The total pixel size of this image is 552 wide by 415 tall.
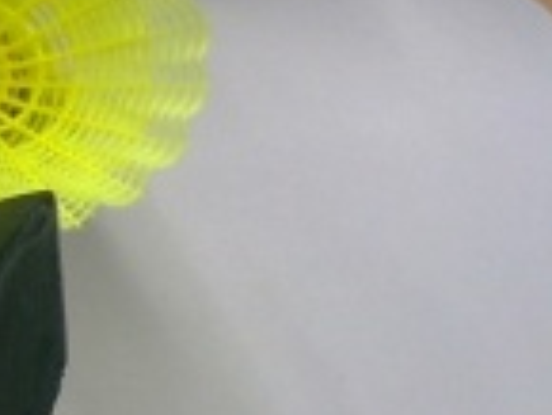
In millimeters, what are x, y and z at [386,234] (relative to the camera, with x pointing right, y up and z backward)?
(43, -10, -322)

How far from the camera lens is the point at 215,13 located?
1.288 feet

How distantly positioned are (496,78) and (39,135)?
1.011ft

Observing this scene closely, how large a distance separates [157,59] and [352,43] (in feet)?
0.835

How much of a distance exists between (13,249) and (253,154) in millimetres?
252

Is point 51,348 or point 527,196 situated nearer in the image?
point 51,348

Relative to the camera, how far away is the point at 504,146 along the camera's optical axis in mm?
385

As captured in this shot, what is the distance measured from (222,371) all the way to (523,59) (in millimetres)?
274

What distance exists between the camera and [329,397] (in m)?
0.263

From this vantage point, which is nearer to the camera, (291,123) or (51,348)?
(51,348)

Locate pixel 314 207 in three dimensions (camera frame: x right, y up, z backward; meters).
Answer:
(0.015, 0.000, -0.320)

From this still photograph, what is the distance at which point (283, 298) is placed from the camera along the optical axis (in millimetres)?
285

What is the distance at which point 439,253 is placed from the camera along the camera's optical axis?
0.323m

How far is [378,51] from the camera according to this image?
410 millimetres

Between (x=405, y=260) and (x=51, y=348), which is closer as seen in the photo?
(x=51, y=348)

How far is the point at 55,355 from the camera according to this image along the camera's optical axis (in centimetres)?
9.3

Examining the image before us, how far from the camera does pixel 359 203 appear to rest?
330 millimetres

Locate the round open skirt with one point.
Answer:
(9, 20)
